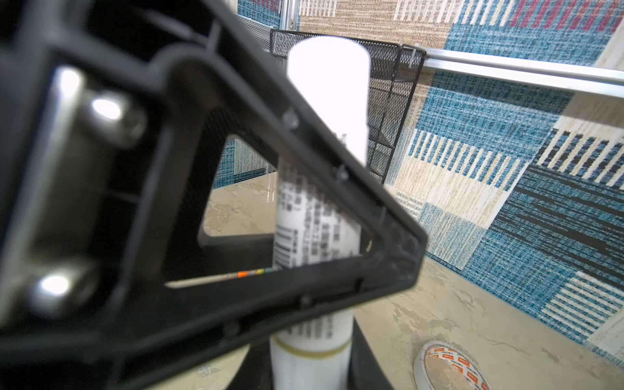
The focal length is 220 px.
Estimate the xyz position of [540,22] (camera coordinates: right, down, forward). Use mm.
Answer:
(374, -256, 353)

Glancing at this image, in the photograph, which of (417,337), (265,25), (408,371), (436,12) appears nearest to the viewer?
(408,371)

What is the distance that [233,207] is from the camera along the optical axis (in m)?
0.55

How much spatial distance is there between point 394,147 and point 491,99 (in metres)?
0.19

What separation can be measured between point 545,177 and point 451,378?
36.6 centimetres

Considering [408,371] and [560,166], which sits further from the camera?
[560,166]

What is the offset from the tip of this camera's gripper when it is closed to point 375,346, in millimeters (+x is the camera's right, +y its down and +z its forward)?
(99, 162, 227)

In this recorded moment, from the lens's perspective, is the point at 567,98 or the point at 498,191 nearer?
the point at 567,98

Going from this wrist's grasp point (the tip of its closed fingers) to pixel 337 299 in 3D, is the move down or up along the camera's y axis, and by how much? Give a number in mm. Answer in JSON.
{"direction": "up", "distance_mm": 27}

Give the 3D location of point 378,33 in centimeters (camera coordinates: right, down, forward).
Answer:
(16.1, -34.3, 50.7)

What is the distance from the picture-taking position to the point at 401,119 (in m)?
0.48

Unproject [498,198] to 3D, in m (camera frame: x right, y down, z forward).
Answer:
(0.388, 0.011, 0.447)

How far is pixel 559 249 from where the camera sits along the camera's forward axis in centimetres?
40.8

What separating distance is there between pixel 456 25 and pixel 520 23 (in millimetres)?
95

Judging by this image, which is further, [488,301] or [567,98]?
[488,301]

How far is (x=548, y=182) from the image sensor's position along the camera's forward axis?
398 millimetres

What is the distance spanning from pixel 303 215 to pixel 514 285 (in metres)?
0.62

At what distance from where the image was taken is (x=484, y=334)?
37.2 centimetres

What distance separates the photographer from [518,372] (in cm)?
32.8

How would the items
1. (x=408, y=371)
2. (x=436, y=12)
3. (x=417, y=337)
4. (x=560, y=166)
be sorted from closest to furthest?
(x=408, y=371)
(x=417, y=337)
(x=560, y=166)
(x=436, y=12)

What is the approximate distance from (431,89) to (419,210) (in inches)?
10.25

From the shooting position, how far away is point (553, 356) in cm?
36.1

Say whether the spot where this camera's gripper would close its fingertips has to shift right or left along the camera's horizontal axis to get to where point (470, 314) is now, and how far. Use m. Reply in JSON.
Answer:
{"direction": "right", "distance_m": 0.297}

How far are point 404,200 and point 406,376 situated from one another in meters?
0.36

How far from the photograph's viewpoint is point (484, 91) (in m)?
0.42

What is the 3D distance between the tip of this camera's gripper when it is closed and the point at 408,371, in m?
0.31

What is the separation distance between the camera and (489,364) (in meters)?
0.33
